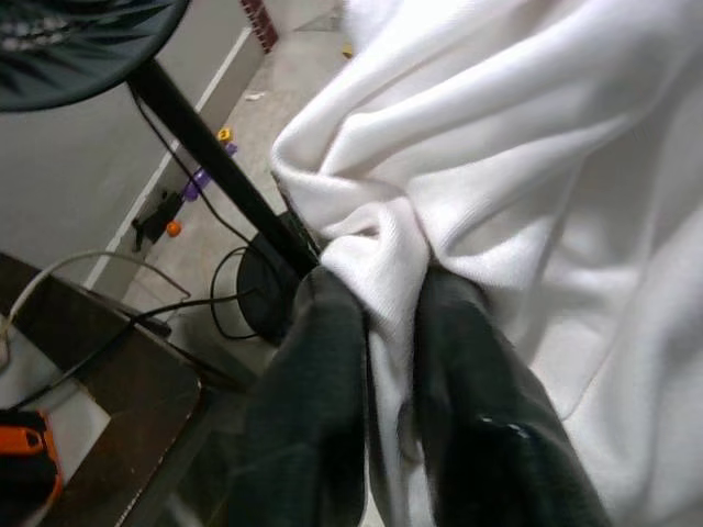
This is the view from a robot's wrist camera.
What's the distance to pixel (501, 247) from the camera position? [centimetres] 8 centimetres
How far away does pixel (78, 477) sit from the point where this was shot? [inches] 15 inches
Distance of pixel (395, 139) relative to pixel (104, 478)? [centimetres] 43 centimetres
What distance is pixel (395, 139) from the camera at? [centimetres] 8 centimetres
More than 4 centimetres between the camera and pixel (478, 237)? yes
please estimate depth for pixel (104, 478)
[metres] 0.38 metres
